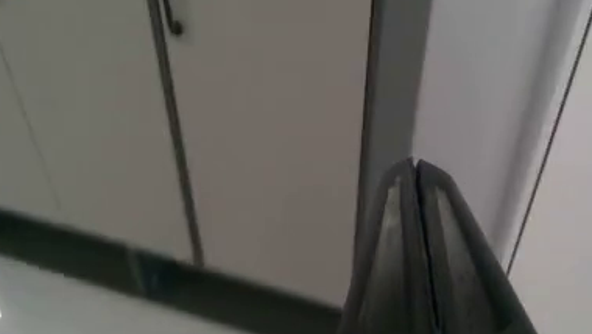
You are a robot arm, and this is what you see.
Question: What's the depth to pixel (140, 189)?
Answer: ~0.65 m.

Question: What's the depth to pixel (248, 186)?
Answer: ~0.58 m.

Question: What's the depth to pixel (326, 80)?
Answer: ~0.48 m.

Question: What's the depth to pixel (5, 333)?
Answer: ~0.78 m.

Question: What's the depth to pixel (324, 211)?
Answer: ~0.56 m.

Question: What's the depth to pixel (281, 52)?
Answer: ~0.48 m.

